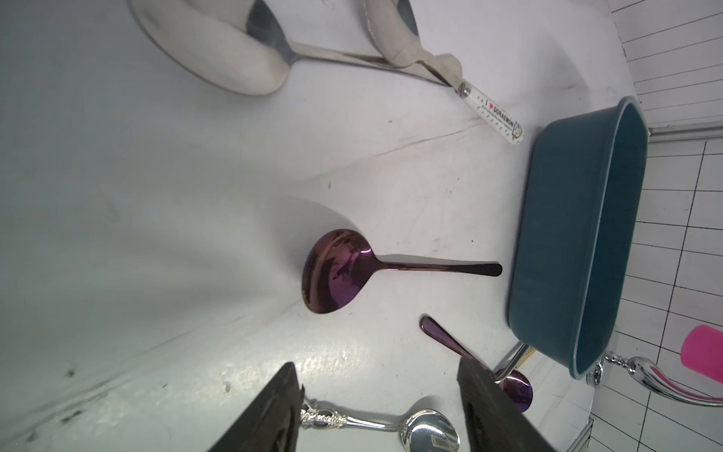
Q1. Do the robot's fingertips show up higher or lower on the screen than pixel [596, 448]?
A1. Higher

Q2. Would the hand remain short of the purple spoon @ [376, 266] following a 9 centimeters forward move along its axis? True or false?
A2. False

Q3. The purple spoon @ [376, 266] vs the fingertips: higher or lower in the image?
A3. Higher

